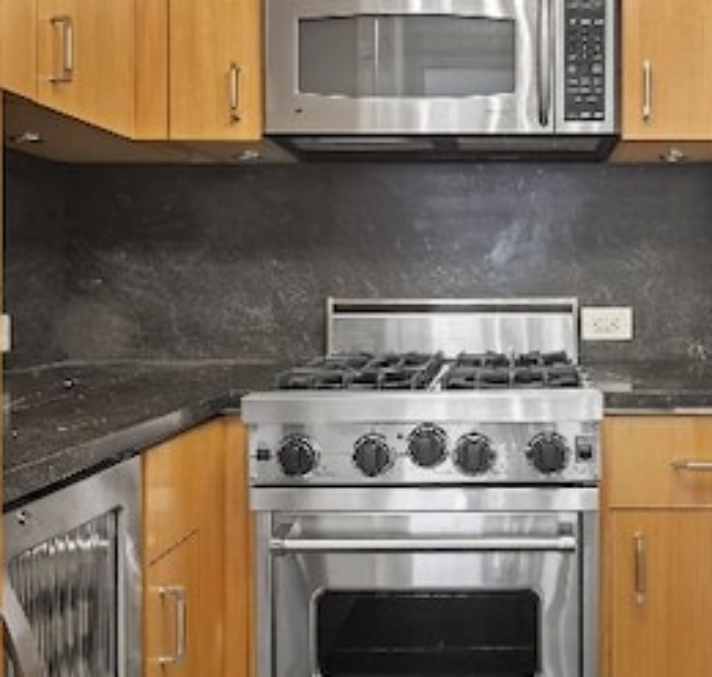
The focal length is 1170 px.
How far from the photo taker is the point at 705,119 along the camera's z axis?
2.51 metres

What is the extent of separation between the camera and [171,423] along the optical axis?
6.49 feet

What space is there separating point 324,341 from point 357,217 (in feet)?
1.05

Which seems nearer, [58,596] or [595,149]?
[58,596]

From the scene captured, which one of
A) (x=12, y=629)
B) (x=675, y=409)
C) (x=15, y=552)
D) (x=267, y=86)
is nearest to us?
(x=12, y=629)

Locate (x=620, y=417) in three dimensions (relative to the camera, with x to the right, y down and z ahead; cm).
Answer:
(51, 15, 224)

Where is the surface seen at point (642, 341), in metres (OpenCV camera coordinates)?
(0.72, 0.01, 2.87)

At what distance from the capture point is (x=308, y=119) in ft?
8.54

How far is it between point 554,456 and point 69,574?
968 mm

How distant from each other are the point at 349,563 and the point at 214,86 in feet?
3.59

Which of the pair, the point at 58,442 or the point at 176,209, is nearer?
the point at 58,442

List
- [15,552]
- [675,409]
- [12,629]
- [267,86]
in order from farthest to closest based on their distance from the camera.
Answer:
[267,86]
[675,409]
[15,552]
[12,629]

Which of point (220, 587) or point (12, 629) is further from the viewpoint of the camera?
point (220, 587)

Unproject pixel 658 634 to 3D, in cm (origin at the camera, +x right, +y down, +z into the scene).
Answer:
(59, 57, 224)

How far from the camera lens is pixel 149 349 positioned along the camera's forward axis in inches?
119

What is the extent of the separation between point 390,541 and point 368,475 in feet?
0.43

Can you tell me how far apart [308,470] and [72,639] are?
2.48 feet

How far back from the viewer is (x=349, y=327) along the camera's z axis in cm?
293

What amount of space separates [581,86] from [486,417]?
781 millimetres

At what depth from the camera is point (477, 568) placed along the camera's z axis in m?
2.26

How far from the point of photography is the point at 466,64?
2534 millimetres

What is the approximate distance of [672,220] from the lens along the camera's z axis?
2.86 metres

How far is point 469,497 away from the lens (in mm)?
2263
